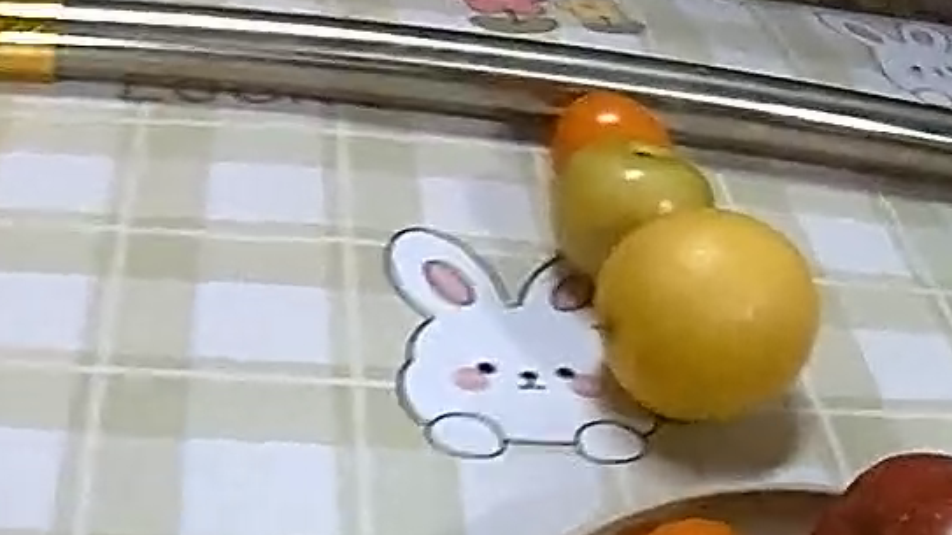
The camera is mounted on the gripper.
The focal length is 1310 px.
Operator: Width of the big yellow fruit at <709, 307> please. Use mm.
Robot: 57 mm
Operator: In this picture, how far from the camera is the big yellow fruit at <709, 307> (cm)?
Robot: 31.7 cm
